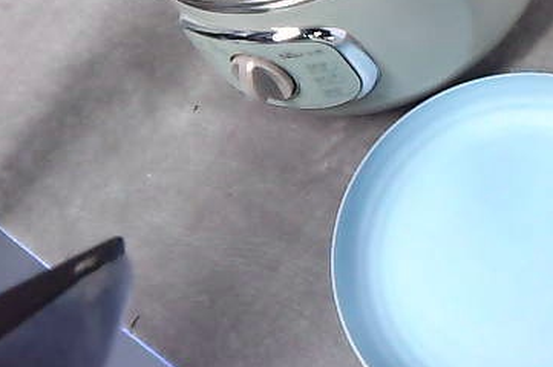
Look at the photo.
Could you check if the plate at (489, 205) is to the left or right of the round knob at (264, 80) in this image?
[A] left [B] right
B
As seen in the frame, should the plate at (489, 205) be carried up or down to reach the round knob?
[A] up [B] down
A
